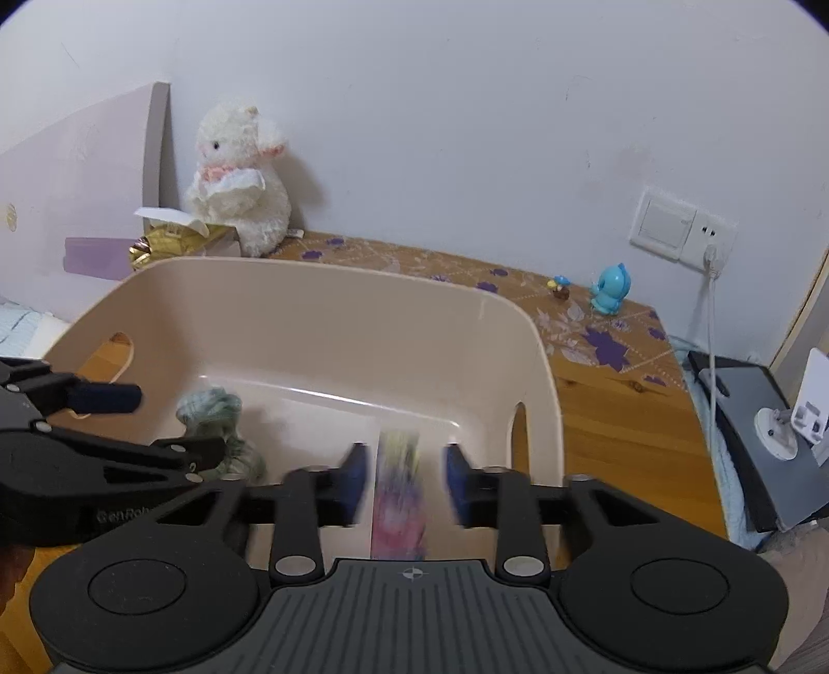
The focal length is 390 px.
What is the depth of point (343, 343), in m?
0.294
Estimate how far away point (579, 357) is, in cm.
41.3
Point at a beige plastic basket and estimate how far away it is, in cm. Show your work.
Position in the image: (322, 306)
Edges: (284, 473), (358, 268)
Apparent span = √((358 − 284)² + (473 − 268)²) = 218 px
Actual span ≈ 15.7 cm
Depth = focal length × actual span / apparent span = 390 × 15.7 / 218 = 28.1 cm
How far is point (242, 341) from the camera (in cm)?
30.7
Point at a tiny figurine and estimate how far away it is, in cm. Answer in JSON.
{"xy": [561, 288], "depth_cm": 50.5}
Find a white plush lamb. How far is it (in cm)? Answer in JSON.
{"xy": [239, 182], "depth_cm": 44.9}
